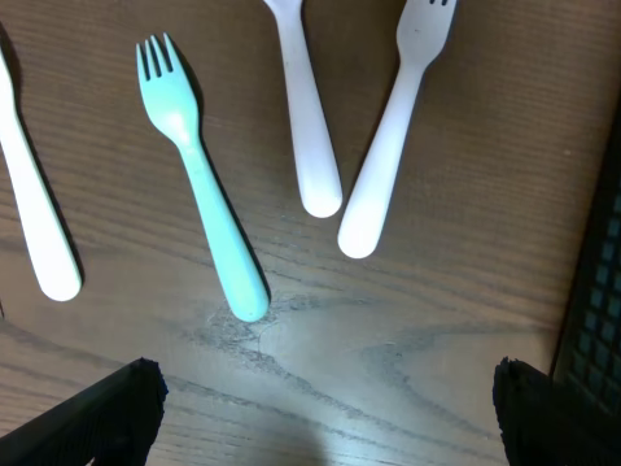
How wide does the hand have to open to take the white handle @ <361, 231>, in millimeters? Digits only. 17
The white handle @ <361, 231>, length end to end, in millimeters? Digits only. 103
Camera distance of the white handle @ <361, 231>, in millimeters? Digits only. 229
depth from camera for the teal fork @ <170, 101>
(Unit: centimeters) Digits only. 21.3
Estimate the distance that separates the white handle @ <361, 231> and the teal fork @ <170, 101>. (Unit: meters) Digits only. 0.119
